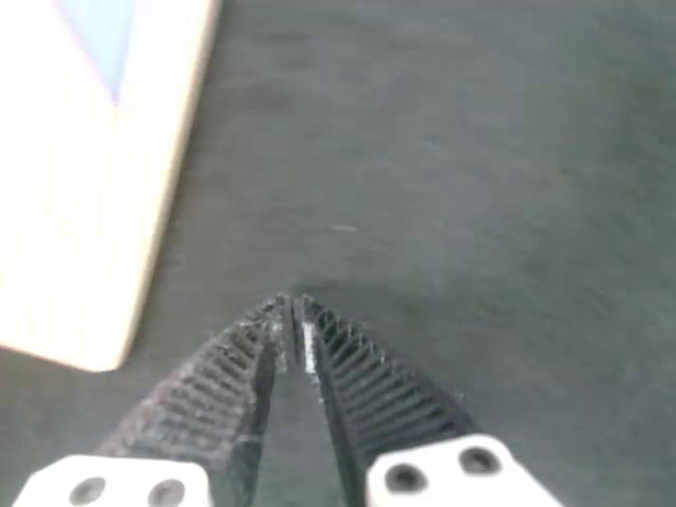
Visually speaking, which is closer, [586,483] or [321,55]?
[321,55]

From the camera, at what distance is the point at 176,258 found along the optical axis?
0.121 metres

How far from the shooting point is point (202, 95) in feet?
0.372

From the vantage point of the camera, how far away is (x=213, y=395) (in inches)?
3.50

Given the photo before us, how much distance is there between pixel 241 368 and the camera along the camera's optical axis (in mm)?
96

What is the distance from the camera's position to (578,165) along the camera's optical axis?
0.121 meters

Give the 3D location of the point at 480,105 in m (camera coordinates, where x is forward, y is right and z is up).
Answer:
(0.117, 0.036, 0.034)

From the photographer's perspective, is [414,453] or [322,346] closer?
[414,453]

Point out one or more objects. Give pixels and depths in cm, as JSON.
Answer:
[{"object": "tray", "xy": [117, 211], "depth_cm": 11.3}]

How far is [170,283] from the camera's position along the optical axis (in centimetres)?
12.3

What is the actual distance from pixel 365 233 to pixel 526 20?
0.063 m

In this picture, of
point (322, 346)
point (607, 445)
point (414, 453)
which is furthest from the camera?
point (607, 445)

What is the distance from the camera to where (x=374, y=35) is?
11.2cm

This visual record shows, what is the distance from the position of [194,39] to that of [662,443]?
0.544 ft

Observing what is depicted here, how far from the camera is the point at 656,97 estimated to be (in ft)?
0.387

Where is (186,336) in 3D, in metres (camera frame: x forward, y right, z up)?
(0.126, -0.038, -0.024)

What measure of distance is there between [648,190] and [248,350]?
107 mm

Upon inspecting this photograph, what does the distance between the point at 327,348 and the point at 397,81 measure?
6.4cm
